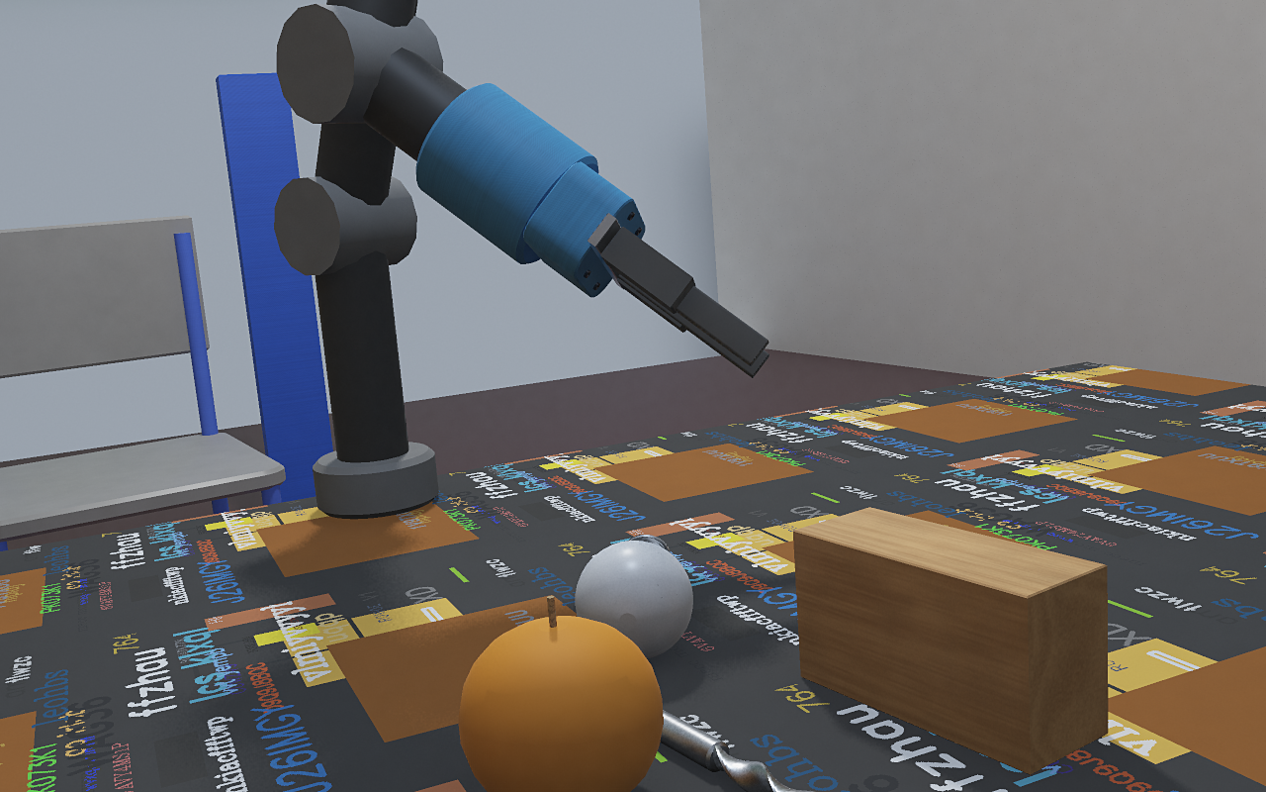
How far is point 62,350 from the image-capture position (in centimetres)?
202.2

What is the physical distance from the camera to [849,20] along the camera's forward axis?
4.96 meters

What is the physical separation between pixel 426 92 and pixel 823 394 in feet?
13.03

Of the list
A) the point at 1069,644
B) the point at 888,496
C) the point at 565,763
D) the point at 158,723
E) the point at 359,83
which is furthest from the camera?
the point at 888,496

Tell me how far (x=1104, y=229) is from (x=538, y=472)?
3.67 m

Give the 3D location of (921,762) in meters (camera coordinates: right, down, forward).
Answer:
(0.101, 0.128, 0.419)

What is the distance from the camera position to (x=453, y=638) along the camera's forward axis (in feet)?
1.87

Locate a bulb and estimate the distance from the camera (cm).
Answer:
[638,593], 50.2 cm

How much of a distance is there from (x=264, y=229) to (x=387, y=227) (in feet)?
7.63

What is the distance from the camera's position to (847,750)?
43.1 cm

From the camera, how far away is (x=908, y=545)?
0.45m

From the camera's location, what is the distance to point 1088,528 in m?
0.66

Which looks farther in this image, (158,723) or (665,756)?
(158,723)

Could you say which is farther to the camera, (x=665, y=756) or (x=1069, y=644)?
(x=665, y=756)

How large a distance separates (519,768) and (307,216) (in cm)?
48.7

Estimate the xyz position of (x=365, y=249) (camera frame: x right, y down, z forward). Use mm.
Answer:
(-173, -94, 777)

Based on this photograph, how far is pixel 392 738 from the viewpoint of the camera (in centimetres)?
46.9

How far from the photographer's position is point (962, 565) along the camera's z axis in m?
0.43
